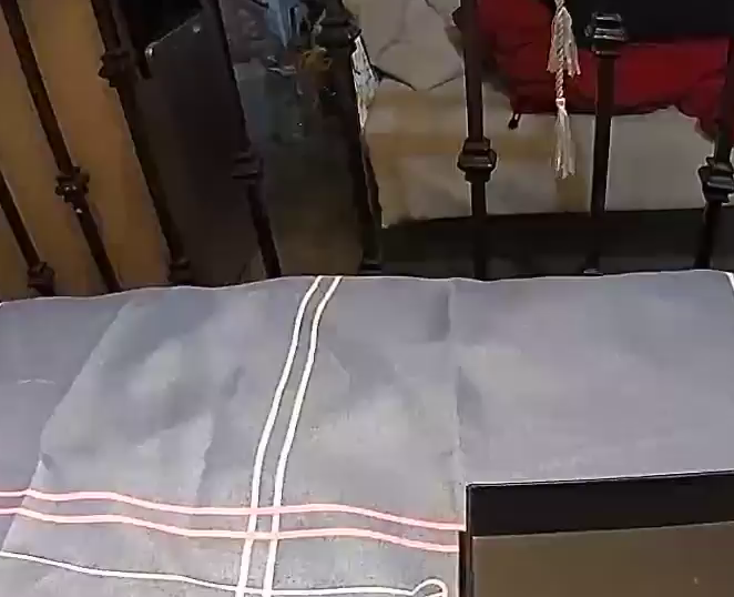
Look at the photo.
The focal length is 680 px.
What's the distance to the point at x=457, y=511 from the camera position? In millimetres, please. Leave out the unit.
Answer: 330
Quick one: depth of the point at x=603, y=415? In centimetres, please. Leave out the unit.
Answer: 36.6
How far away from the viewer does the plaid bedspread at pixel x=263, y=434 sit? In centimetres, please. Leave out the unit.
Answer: 38.1
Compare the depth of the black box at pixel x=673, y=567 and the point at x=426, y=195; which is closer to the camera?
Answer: black box at pixel x=673, y=567
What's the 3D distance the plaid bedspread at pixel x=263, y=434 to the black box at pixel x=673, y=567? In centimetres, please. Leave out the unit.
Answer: 23.5
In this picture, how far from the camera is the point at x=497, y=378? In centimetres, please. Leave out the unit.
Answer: 39.3
